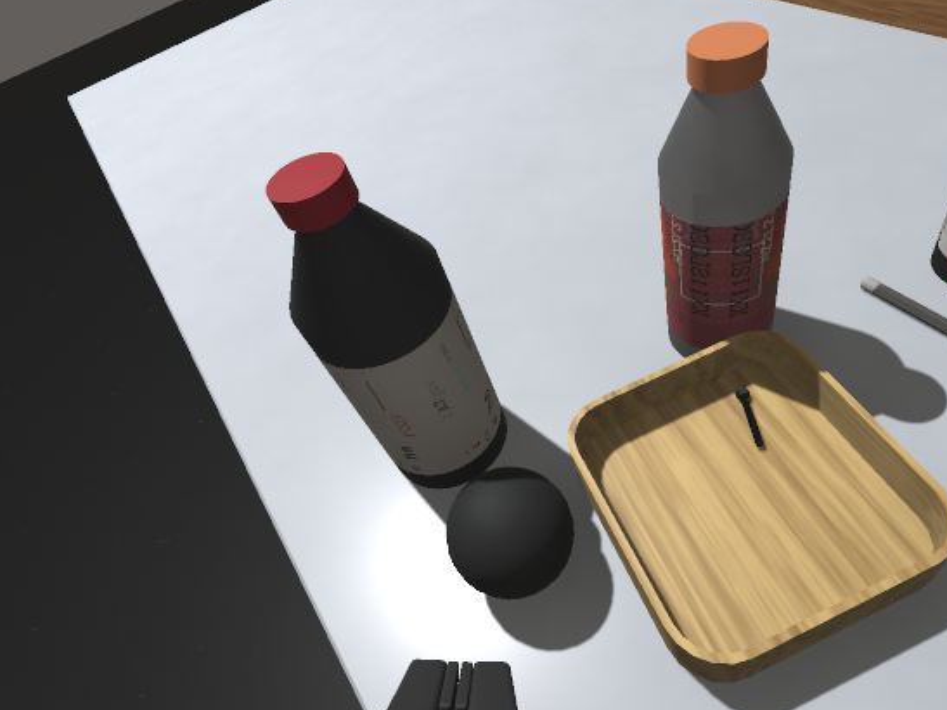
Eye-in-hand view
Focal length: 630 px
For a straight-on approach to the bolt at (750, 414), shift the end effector 12.8 centimeters to the right and 3.3 centimeters up.
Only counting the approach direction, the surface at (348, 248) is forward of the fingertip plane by 10.6 centimeters.
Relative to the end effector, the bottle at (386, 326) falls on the left.
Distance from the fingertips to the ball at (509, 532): 11.4 centimeters.
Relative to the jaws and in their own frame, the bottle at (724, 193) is 9.8 centimeters to the right, 13.2 centimeters up and 13.2 centimeters forward.
